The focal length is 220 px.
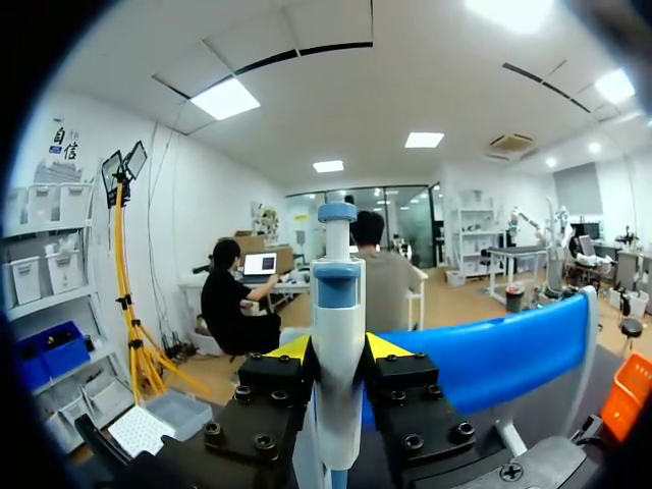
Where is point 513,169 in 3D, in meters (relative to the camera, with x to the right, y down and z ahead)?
(4.068, -1.976, 3.445)

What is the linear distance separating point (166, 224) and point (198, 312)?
1.090 metres

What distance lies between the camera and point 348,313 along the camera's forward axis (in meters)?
0.086

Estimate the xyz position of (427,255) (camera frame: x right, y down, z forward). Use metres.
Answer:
(2.393, -0.004, 5.413)

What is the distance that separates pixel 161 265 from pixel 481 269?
17.234ft

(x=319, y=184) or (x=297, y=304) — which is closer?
(x=297, y=304)

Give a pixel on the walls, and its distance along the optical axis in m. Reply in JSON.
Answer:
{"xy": [194, 205], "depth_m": 2.352}

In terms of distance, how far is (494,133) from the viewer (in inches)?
93.66

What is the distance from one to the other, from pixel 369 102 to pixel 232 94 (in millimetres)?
1543

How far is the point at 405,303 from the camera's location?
1138mm

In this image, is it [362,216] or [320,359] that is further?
[362,216]

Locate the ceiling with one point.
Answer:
(408, 61)

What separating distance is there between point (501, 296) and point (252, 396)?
3.430m

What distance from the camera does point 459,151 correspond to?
3.363 meters

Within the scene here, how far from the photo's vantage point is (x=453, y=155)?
3.621 meters

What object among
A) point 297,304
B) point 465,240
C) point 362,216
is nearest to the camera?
point 362,216

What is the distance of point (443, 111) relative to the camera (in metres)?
2.113

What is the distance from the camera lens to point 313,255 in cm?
576.9

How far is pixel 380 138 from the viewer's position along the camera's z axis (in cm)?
311.0
